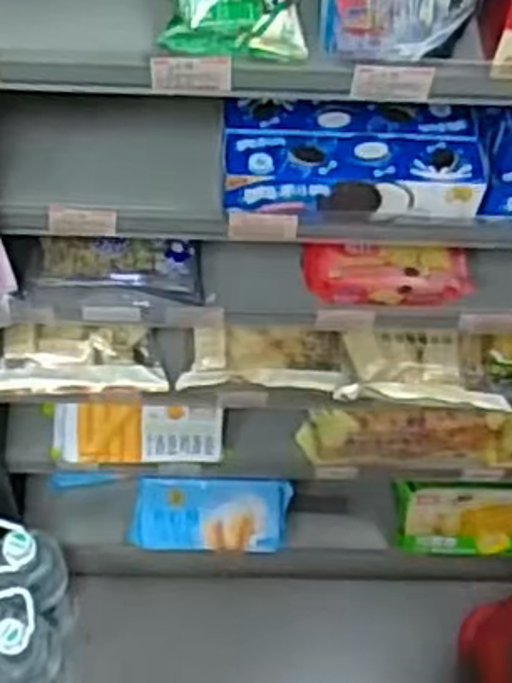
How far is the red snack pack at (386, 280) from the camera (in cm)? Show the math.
Endpoints: (301, 272), (471, 277)
Physical size ≈ 16.3 cm
Apparent size = √((471 - 301)² + (277 - 272)²) = 170 px
Focal length ≈ 1010 px
Distance = focal length × physical size / apparent size = 1010 × 16.3 / 170 = 96.8 cm
